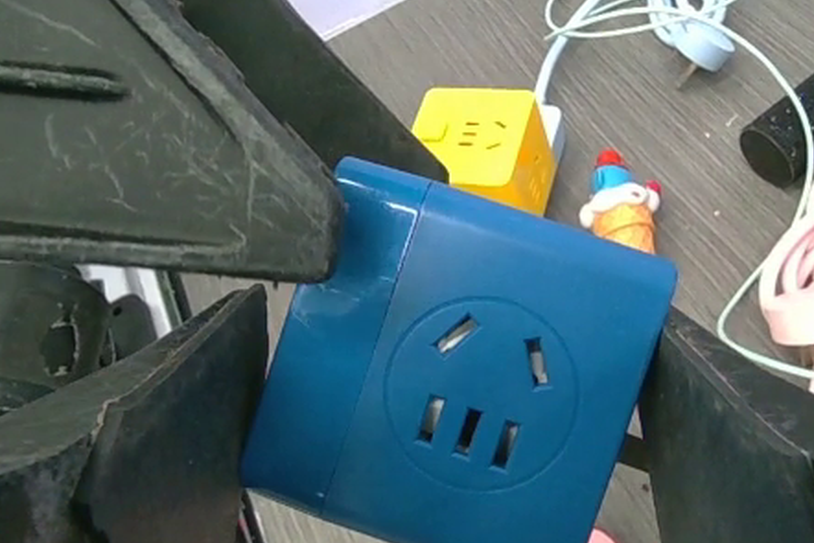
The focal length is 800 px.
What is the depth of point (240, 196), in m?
0.11
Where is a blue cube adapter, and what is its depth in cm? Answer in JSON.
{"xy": [470, 343], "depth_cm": 12.5}
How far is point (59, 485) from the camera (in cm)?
7.5
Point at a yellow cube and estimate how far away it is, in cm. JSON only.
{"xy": [481, 133], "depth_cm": 38.7}
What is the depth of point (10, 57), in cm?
10.4
